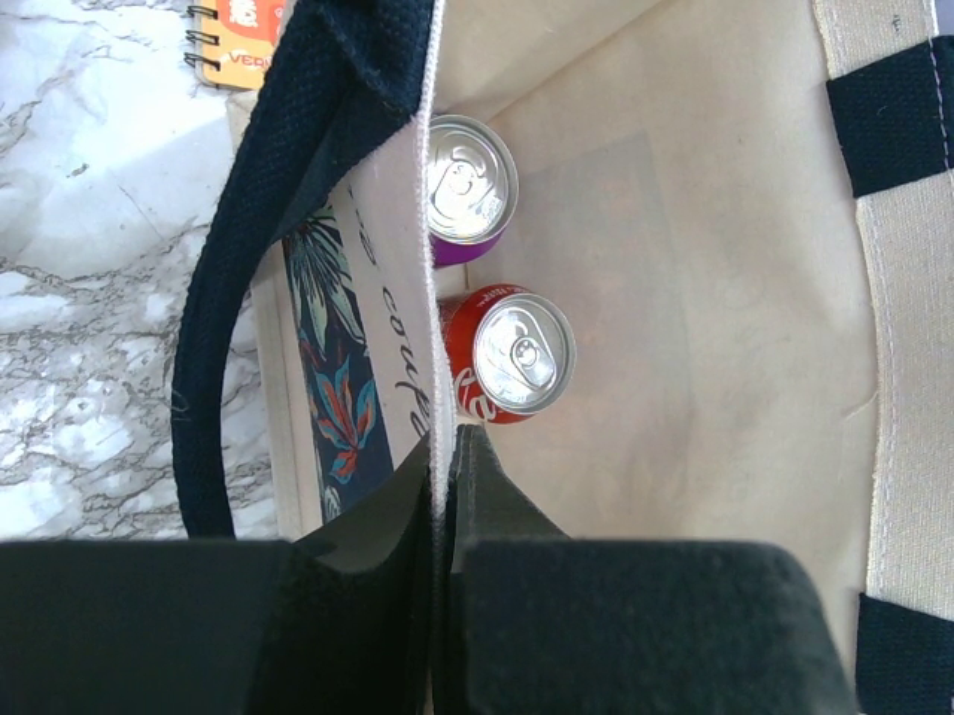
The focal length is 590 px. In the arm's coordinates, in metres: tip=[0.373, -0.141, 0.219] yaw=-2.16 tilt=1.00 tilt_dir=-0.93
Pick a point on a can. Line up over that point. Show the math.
Can: at (509, 338)
Where the gripper would land: (306, 413)
Error right in the image ≈ 0.066 m
Error up in the image ≈ 0.034 m
Image right, in the arm's axes = (cos(yaw), sin(yaw)) = (cos(-2.16), sin(-2.16)) = (-0.556, -0.831)
Image up, in the arm's axes = (-sin(yaw), cos(yaw)) = (0.831, -0.556)
Move = error right * image right + error up * image up = 0.066 * (-0.556, -0.831) + 0.034 * (0.831, -0.556) = (-0.008, -0.074) m
New position = tip + move = (0.373, -0.141) + (-0.008, -0.074) = (0.365, -0.215) m
Length of the move = sqrt((-0.008)^2 + (-0.074)^2) = 0.074 m
Lined up before moving (within 0.02 m)? 0.074 >= 0.02, so no
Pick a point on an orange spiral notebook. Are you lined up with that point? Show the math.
Orange spiral notebook: at (233, 33)
Where the gripper would land: (306, 413)
Error right in the image ≈ -0.041 m
Error up in the image ≈ 0.196 m
Image right, in the arm's axes = (cos(yaw), sin(yaw)) = (cos(-2.16), sin(-2.16)) = (-0.556, -0.831)
Image up, in the arm's axes = (-sin(yaw), cos(yaw)) = (0.831, -0.556)
Move = error right * image right + error up * image up = -0.041 * (-0.556, -0.831) + 0.196 * (0.831, -0.556) = (0.186, -0.075) m
New position = tip + move = (0.373, -0.141) + (0.186, -0.075) = (0.559, -0.216) m
Length of the move = sqrt(0.186^2 + (-0.075)^2) = 0.201 m
Lined up (within 0.02 m)? 0.201 >= 0.02, so no
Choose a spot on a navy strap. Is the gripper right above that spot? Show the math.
Navy strap: at (892, 107)
Where the gripper would land: (306, 413)
Error right in the image ≈ 0.127 m
Error up in the image ≈ 0.097 m
Image right, in the arm's axes = (cos(yaw), sin(yaw)) = (cos(-2.16), sin(-2.16)) = (-0.556, -0.831)
Image up, in the arm's axes = (-sin(yaw), cos(yaw)) = (0.831, -0.556)
Move = error right * image right + error up * image up = 0.127 * (-0.556, -0.831) + 0.097 * (0.831, -0.556) = (0.010, -0.159) m
New position = tip + move = (0.373, -0.141) + (0.010, -0.159) = (0.383, -0.300) m
Length of the move = sqrt(0.010^2 + (-0.159)^2) = 0.159 m
Lined up (within 0.02 m)? 0.159 >= 0.02, so no
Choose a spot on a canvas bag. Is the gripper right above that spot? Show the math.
Canvas bag: at (690, 222)
Where the gripper would land: (306, 413)
Error right in the image ≈ 0.128 m
Error up in the image ≈ 0.082 m
Image right, in the arm's axes = (cos(yaw), sin(yaw)) = (cos(-2.16), sin(-2.16)) = (-0.556, -0.831)
Image up, in the arm's axes = (-sin(yaw), cos(yaw)) = (0.831, -0.556)
Move = error right * image right + error up * image up = 0.128 * (-0.556, -0.831) + 0.082 * (0.831, -0.556) = (-0.003, -0.152) m
New position = tip + move = (0.373, -0.141) + (-0.003, -0.152) = (0.370, -0.293) m
Length of the move = sqrt((-0.003)^2 + (-0.152)^2) = 0.152 m
Lined up (within 0.02 m)? 0.152 >= 0.02, so no
